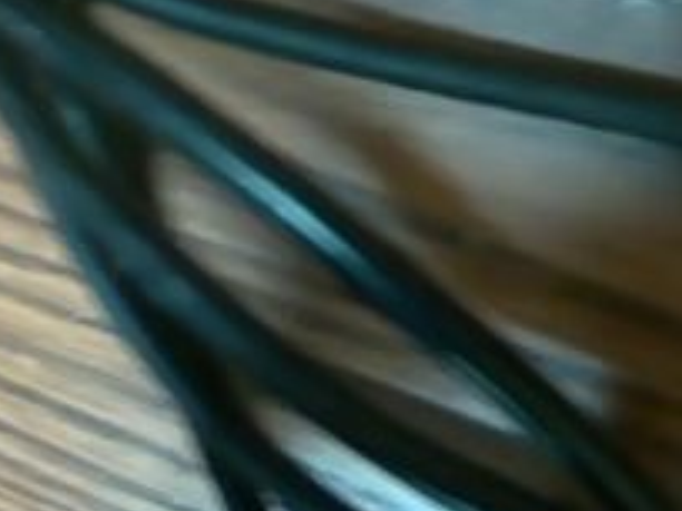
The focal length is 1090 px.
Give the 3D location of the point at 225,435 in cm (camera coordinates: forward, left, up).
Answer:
(11.0, 1.2, -1.9)

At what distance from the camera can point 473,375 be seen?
0.10 meters

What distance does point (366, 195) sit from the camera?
0.10 metres

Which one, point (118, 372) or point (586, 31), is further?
point (118, 372)

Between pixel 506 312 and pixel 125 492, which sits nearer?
pixel 506 312

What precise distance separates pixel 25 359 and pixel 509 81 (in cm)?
6.1

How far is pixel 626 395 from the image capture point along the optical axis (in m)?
0.10

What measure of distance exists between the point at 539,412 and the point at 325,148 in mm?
31

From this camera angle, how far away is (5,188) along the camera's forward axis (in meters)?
0.11

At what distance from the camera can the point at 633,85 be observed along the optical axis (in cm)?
8.7

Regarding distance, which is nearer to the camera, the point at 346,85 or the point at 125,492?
the point at 346,85

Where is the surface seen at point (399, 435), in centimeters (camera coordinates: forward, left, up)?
(10.5, -0.5, -1.7)

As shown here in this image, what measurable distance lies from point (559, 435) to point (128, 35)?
5.4cm

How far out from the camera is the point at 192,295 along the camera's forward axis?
0.349ft

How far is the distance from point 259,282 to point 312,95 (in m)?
0.02

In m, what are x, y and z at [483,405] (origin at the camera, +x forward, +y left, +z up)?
(0.101, -0.013, -0.014)

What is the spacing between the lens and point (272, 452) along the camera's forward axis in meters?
0.11

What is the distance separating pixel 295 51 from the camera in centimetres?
9.5

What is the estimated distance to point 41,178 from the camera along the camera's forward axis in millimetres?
109

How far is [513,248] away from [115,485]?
0.176ft

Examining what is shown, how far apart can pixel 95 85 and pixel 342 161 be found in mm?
25
